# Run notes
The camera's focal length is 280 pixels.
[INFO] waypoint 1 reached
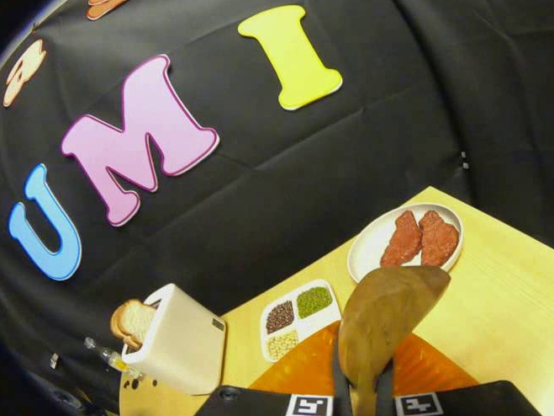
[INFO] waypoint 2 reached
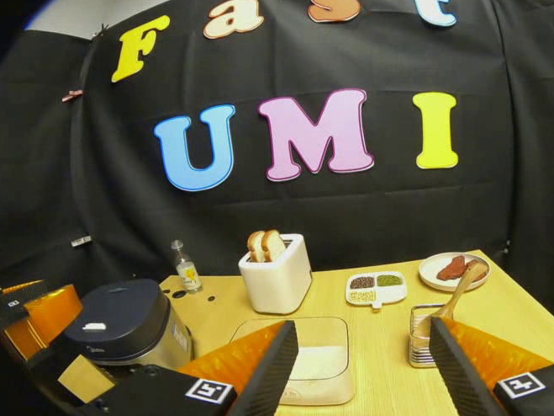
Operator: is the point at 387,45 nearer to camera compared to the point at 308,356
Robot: no
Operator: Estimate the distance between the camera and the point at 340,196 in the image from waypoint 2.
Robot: approx. 880 mm
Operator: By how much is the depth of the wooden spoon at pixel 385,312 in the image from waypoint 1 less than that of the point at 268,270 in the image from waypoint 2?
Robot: 522 mm
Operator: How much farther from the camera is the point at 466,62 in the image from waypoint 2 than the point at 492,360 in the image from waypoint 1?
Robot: 543 mm
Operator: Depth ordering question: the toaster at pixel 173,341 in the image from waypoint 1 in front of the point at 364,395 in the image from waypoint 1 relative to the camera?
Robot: no
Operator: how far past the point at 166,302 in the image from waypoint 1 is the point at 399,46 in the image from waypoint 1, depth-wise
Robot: approx. 116 mm
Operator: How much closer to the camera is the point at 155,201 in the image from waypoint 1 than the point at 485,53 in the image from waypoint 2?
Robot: 95 mm
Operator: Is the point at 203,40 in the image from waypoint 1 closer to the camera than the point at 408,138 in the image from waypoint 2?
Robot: yes
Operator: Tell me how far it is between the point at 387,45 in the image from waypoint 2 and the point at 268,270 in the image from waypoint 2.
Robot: approx. 906 mm
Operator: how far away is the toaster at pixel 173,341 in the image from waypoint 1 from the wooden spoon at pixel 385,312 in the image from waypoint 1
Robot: approx. 440 mm
